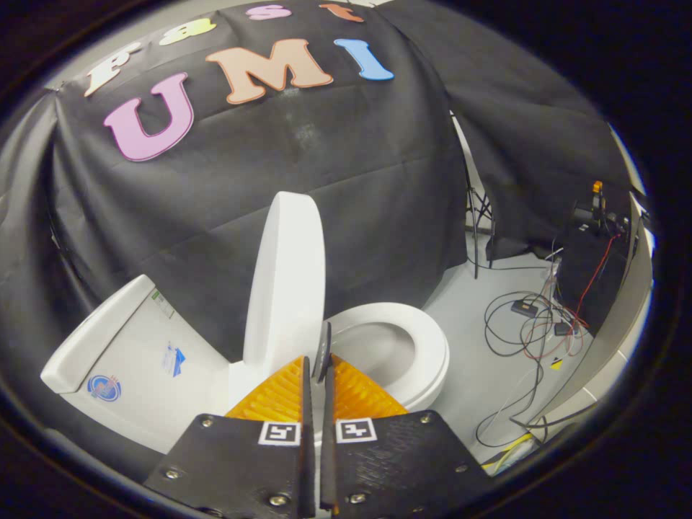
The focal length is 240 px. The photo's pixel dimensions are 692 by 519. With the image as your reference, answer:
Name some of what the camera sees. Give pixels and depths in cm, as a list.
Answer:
- open seat (417, 347): 39.7 cm
- tank (125, 360): 17.7 cm

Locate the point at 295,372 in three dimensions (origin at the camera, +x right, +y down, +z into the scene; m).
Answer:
(-0.025, 0.070, 0.112)

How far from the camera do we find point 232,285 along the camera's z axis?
0.701 metres

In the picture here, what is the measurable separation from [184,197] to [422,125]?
88.7cm

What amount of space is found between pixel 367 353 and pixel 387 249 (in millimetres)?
447

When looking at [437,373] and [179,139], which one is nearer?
[437,373]

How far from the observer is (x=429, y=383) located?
321mm

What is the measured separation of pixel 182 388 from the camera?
0.261 metres

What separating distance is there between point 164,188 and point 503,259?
1.630m

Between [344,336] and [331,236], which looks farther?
[331,236]

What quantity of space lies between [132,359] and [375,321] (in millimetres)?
463

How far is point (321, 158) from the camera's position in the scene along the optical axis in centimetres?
67.9

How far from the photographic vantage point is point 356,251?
0.810m

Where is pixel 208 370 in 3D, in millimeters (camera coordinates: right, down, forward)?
(-277, 265, 376)

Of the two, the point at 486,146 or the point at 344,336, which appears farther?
the point at 486,146

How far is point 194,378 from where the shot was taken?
0.312 metres

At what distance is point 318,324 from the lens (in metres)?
0.139

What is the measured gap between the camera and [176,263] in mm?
612
